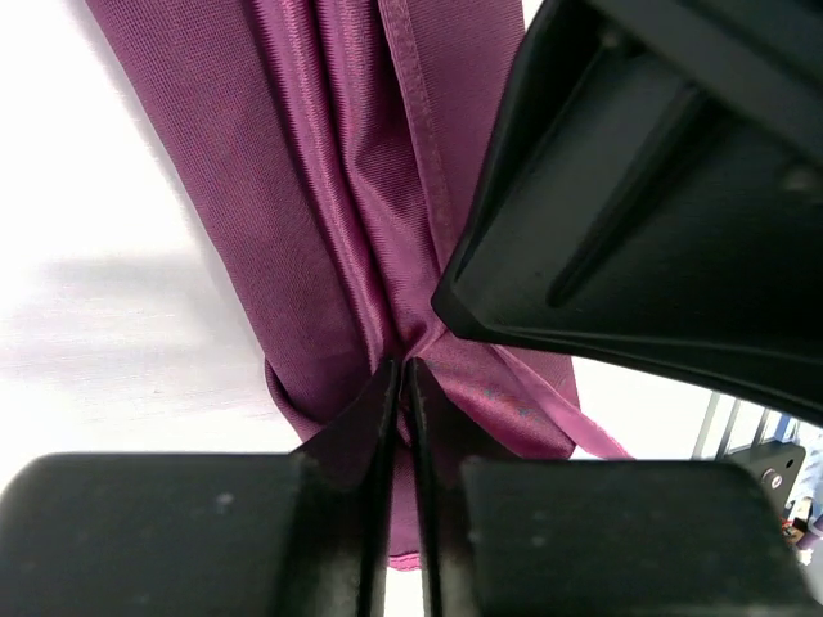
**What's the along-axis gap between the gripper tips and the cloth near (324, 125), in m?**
0.025

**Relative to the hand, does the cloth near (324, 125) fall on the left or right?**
left

